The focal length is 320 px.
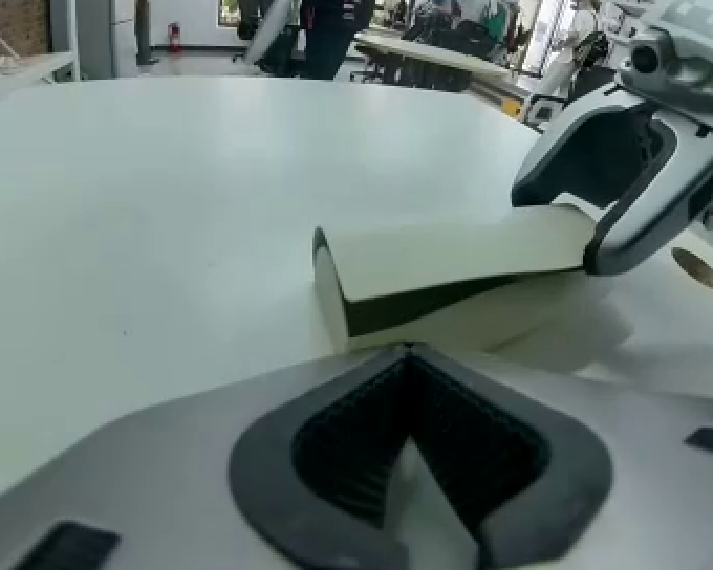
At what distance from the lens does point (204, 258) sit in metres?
0.169

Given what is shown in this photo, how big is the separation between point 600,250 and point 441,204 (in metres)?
0.135

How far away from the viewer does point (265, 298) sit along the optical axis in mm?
158

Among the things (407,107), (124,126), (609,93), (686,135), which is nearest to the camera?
(686,135)

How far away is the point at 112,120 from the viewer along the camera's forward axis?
0.858ft

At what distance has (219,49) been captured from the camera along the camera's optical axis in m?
3.901

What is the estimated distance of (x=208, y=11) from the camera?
3.434 metres

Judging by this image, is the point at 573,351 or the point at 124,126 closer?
the point at 573,351

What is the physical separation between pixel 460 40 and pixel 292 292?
297.6 centimetres

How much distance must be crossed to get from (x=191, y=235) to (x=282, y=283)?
0.214 ft

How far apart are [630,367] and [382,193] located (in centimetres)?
19.9

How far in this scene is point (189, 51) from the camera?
3734 mm

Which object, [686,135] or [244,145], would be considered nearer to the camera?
[686,135]

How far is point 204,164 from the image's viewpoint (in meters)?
0.230

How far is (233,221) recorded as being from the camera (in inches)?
7.55

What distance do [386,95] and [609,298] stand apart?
42.4cm

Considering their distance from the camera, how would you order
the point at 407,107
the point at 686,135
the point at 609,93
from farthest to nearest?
the point at 407,107, the point at 609,93, the point at 686,135

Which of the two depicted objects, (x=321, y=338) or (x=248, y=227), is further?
(x=248, y=227)

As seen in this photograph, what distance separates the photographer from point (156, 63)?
3157mm

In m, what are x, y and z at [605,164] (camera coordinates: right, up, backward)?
(0.171, 0.074, -0.167)

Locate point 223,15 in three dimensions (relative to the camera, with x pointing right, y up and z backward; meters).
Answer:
(-2.231, 3.903, -3.575)

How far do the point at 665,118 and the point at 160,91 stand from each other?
19.74 inches

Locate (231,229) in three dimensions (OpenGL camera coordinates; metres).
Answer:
(-0.075, 0.031, -0.186)
